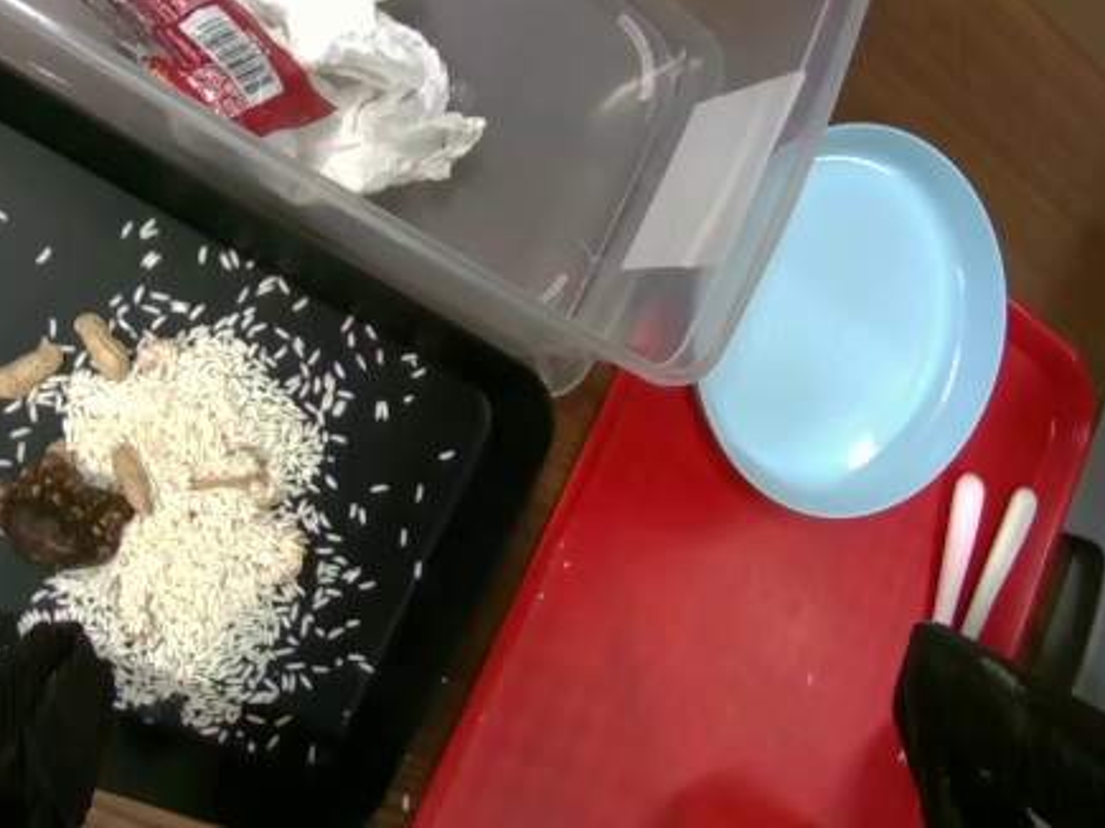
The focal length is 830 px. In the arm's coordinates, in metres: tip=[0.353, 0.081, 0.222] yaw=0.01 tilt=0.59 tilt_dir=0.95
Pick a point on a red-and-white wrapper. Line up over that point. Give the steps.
Red-and-white wrapper: pixel (179, 24)
Spot straight below the gripper: (273, 468)
Offset right in the picture: about -0.036 m
Offset up in the picture: about 0.140 m
Picture right, in the arm's axes = (cos(yaw), sin(yaw)) = (cos(0.01), sin(0.01)) = (1.000, 0.010)
Picture up, in the arm's axes = (-sin(yaw), cos(yaw)) = (-0.010, 1.000)
Move = offset right * picture right + offset up * picture up = -0.036 * (1.000, 0.010) + 0.140 * (-0.010, 1.000) = (-0.037, 0.140) m
New position = tip + move = (0.353, 0.081) + (-0.037, 0.140) = (0.316, 0.221) m
Length of the move = sqrt((-0.037)^2 + 0.140^2) = 0.145 m
Already lined up (within 0.02 m)? 0.145 >= 0.02, so no
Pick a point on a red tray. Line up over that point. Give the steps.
Red tray: pixel (682, 702)
Spot straight below the gripper: (273, 468)
Offset right in the picture: about 0.187 m
Offset up in the picture: about -0.116 m
Picture right, in the arm's axes = (cos(yaw), sin(yaw)) = (cos(0.01), sin(0.01)) = (1.000, 0.010)
Picture up, in the arm's axes = (-sin(yaw), cos(yaw)) = (-0.010, 1.000)
Move = offset right * picture right + offset up * picture up = 0.187 * (1.000, 0.010) + (-0.116) * (-0.010, 1.000) = (0.188, -0.114) m
New position = tip + move = (0.353, 0.081) + (0.188, -0.114) = (0.541, -0.033) m
Length of the move = sqrt(0.188^2 + (-0.114)^2) = 0.220 m
Already lined up (within 0.02 m)? 0.220 >= 0.02, so no
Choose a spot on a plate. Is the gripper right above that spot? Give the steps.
Plate: pixel (849, 382)
Spot straight below the gripper: (273, 468)
Offset right in the picture: about 0.284 m
Offset up in the picture: about 0.035 m
Picture right, in the arm's axes = (cos(yaw), sin(yaw)) = (cos(0.01), sin(0.01)) = (1.000, 0.010)
Picture up, in the arm's axes = (-sin(yaw), cos(yaw)) = (-0.010, 1.000)
Move = offset right * picture right + offset up * picture up = 0.284 * (1.000, 0.010) + 0.035 * (-0.010, 1.000) = (0.284, 0.038) m
New position = tip + move = (0.353, 0.081) + (0.284, 0.038) = (0.637, 0.119) m
Length of the move = sqrt(0.284^2 + 0.038^2) = 0.287 m
Lined up (within 0.02 m)? 0.287 >= 0.02, so no
